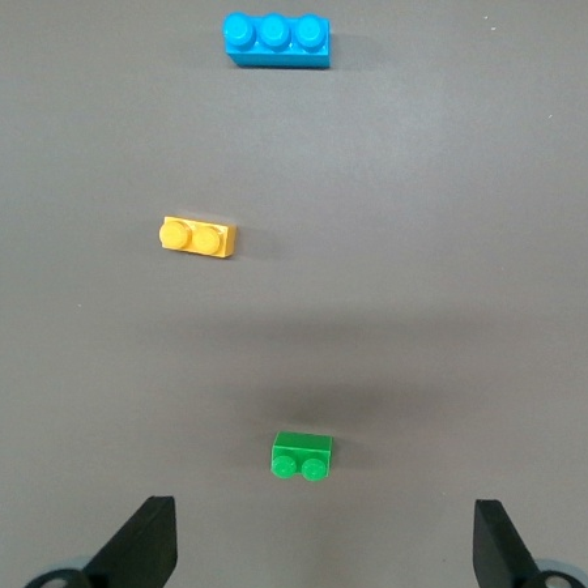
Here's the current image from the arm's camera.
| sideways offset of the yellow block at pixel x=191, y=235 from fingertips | left: 15.5 cm |
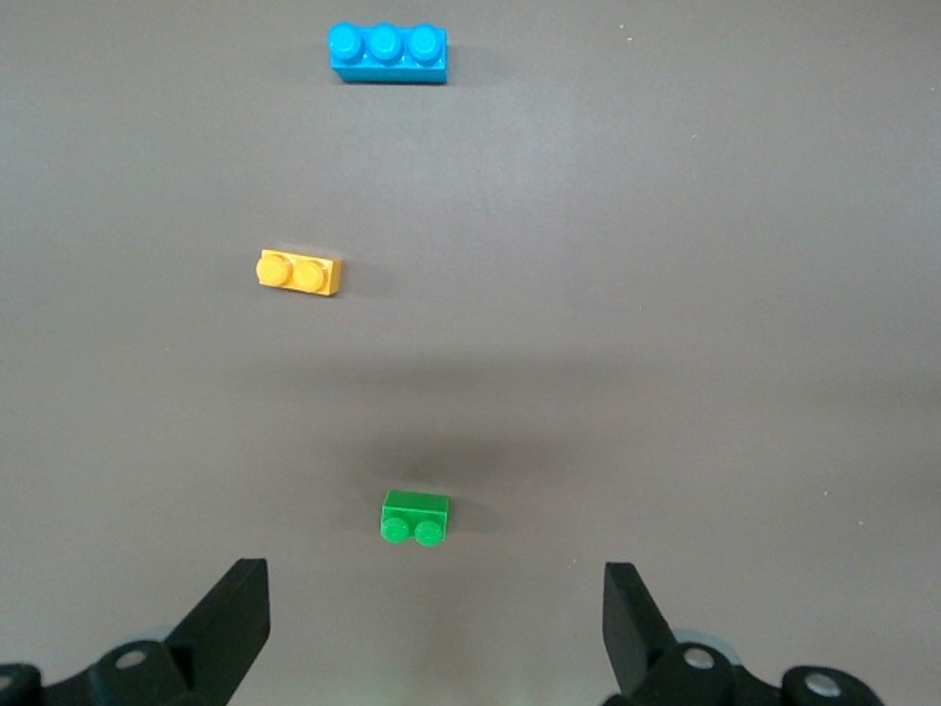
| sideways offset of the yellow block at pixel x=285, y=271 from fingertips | left: 15.5 cm |
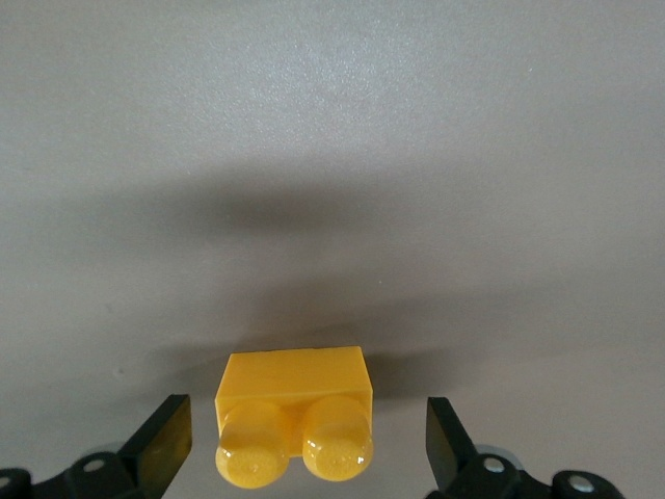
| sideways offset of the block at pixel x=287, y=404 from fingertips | left: 1.0 cm |
